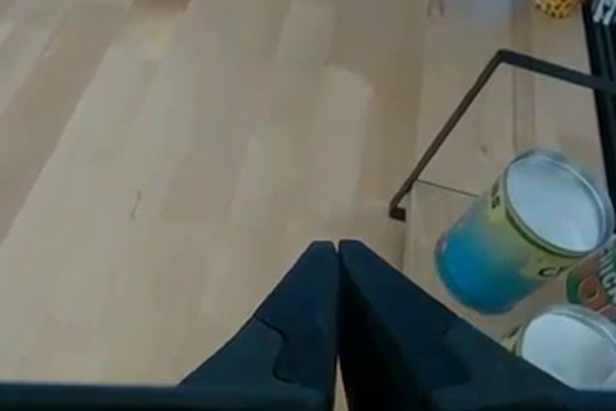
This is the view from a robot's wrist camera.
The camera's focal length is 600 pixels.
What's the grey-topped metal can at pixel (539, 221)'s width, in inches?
Probably around 2.4 inches.
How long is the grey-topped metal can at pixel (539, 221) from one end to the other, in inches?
About 4.4 inches, I think.
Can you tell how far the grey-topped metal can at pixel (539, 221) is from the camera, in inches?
The grey-topped metal can at pixel (539, 221) sits about 13.1 inches away.
